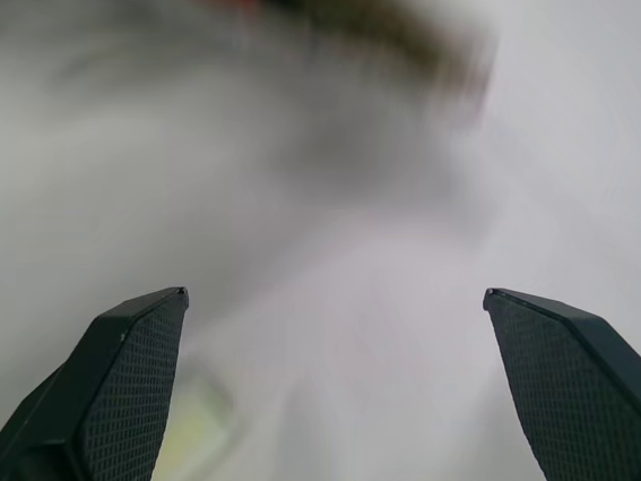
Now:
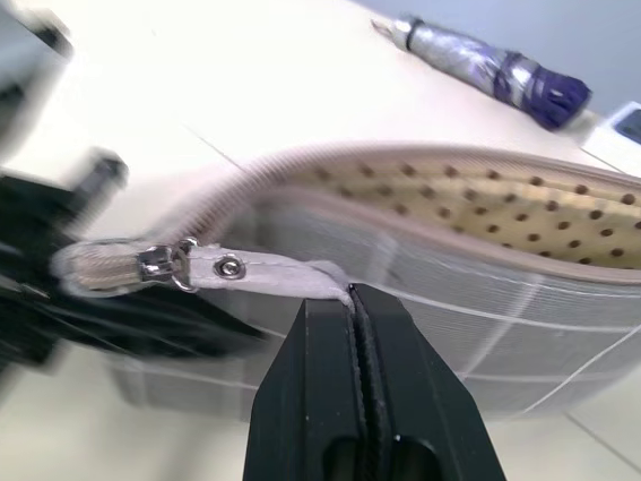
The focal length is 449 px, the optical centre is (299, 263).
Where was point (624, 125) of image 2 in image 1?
out of view
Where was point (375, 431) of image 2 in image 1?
on the gripper
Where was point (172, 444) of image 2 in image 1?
[135, 126]
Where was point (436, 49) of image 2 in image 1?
out of view
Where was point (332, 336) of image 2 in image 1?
on the gripper
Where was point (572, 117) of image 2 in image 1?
out of view
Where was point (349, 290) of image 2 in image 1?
on the gripper
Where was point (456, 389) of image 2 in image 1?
on the gripper
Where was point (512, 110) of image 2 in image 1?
out of view
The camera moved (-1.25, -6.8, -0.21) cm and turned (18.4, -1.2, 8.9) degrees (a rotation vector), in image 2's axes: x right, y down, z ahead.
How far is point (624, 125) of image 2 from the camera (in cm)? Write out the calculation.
Same point in image 1: out of view, so can't triangulate
Estimated depth ≈ 44.1 cm
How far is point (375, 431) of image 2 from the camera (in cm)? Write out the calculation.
Same point in image 1: it moves with the camera, so can't triangulate
Estimated depth ≈ 6.2 cm
